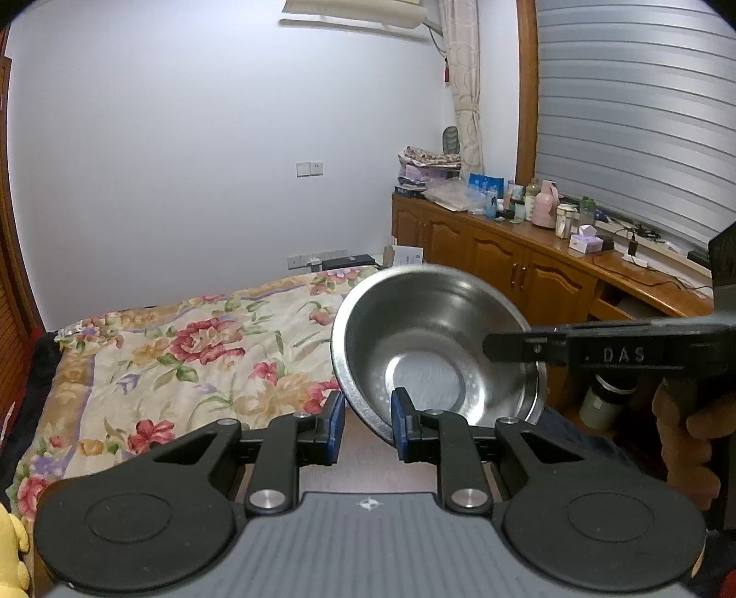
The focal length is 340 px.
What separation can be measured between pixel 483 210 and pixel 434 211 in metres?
0.304

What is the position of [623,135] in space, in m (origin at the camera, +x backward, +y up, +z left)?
(-1.089, 0.845, -1.146)

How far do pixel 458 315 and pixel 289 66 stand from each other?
6.519 feet

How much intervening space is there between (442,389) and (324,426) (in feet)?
0.382

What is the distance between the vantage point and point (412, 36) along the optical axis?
1.685 metres

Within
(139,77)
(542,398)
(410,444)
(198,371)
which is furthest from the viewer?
(139,77)

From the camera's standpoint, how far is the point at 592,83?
43.70 inches

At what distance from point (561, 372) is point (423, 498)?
144.3cm

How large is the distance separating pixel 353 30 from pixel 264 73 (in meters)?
0.634

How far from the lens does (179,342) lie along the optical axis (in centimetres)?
100.1

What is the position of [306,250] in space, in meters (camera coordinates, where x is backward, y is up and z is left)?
(-2.085, 0.431, 0.423)

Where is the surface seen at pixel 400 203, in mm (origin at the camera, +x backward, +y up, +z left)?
(-2121, 751, -170)

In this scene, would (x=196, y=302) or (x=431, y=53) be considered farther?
(x=431, y=53)

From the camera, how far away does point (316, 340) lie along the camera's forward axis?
1.049 meters

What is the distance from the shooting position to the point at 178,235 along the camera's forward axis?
165.6cm

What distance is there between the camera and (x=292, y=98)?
1.607 meters

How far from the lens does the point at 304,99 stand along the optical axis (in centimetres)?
164.2

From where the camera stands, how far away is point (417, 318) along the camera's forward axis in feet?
0.734

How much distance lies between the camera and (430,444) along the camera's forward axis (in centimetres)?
9.9

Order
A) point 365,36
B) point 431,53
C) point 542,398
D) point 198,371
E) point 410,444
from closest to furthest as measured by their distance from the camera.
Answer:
point 410,444
point 542,398
point 198,371
point 365,36
point 431,53

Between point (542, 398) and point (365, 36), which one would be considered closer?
point (542, 398)

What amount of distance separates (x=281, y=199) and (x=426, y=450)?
1.998 metres

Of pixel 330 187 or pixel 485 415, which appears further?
pixel 330 187
